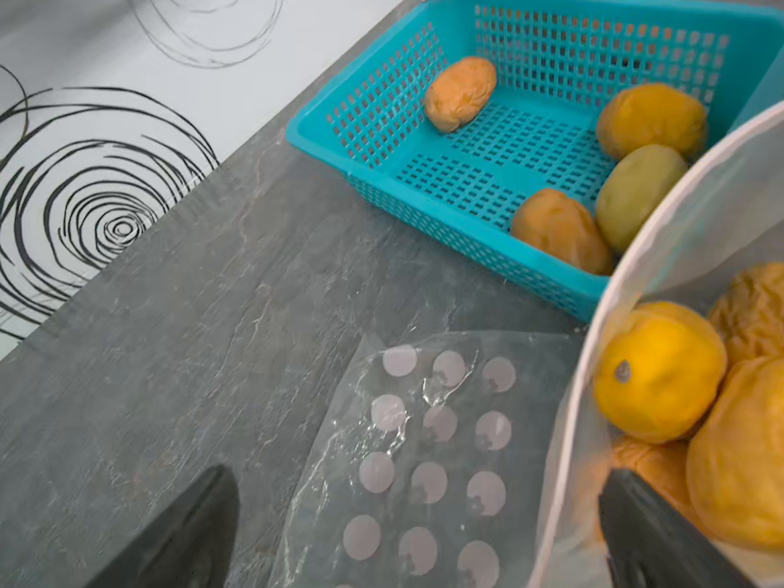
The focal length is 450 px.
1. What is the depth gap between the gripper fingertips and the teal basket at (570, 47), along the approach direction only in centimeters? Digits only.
41
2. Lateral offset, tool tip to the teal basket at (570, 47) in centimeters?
right by 14
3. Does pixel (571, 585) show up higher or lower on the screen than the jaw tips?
lower
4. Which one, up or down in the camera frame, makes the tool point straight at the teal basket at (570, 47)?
up
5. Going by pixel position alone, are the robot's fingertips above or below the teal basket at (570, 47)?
below
